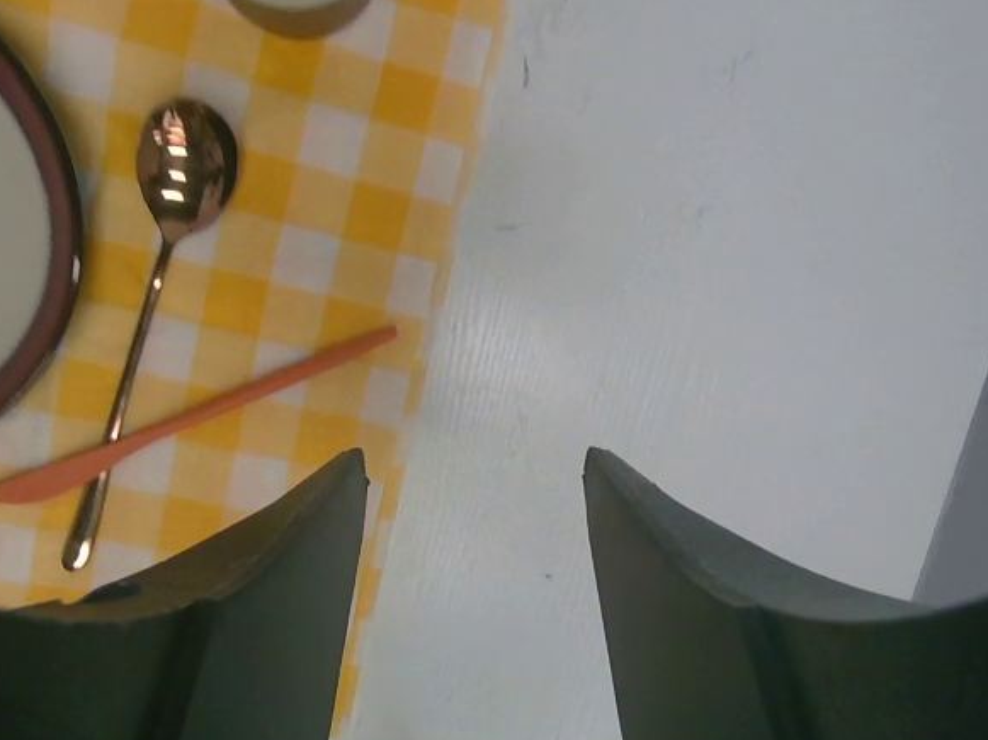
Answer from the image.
To line up with the shiny metal utensil handle, the gripper must shift left.
The distance between the camera and the shiny metal utensil handle comes out to 28.8 centimetres.
